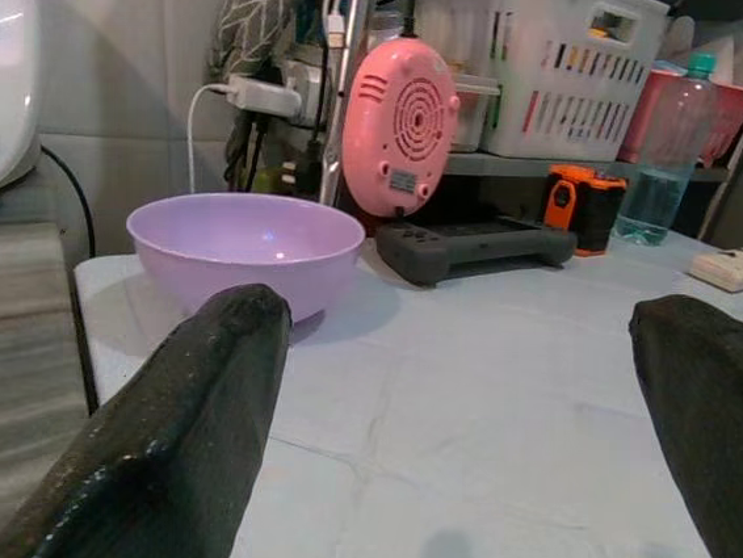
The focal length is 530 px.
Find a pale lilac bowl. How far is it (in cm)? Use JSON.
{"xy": [202, 244], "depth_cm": 37.8}
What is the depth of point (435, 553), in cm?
21.1
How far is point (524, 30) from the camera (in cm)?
56.7
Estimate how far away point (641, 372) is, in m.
0.099
